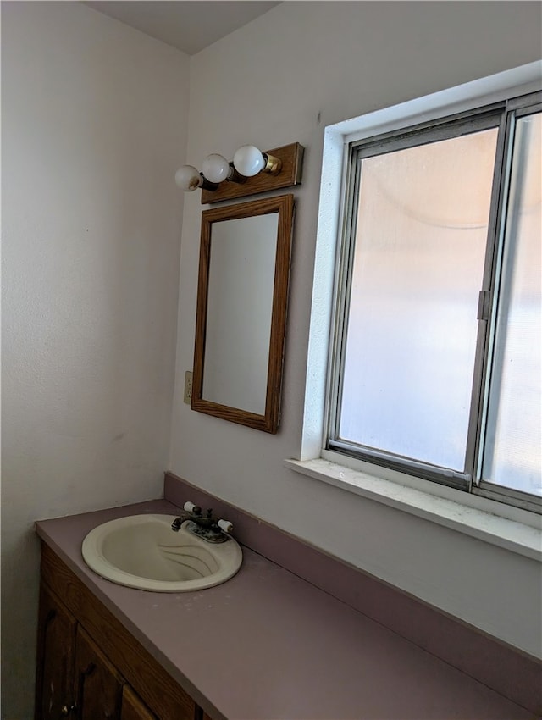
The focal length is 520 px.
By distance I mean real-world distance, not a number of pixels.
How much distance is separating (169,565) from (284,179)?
1.27 m

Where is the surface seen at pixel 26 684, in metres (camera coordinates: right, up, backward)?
(-0.81, -1.08, -1.71)

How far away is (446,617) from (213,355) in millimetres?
1048

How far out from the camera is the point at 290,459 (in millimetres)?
1510

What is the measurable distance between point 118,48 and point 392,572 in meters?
1.82

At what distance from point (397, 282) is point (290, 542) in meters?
0.79

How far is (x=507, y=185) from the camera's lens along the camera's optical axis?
45.6 inches

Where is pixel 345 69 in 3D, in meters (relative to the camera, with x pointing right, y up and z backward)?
(0.20, 0.78, -1.38)

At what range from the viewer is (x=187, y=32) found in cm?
175

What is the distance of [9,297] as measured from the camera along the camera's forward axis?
157 centimetres

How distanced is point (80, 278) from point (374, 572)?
50.0 inches

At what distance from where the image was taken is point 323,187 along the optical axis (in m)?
1.45

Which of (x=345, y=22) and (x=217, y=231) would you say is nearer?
(x=345, y=22)

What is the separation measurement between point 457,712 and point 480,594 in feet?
0.73

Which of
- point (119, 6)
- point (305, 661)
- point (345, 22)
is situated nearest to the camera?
point (305, 661)

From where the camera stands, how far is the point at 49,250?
1638 mm

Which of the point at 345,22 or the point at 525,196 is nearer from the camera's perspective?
the point at 525,196

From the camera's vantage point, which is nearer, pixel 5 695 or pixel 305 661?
pixel 305 661

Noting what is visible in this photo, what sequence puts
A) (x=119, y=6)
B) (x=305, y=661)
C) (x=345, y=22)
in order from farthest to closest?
(x=119, y=6) > (x=345, y=22) > (x=305, y=661)

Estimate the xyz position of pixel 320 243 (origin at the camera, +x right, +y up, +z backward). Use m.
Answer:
(0.14, 0.33, -1.46)

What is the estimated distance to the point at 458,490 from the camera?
47.9 inches

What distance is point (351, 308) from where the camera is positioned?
151cm

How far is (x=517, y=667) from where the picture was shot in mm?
1011
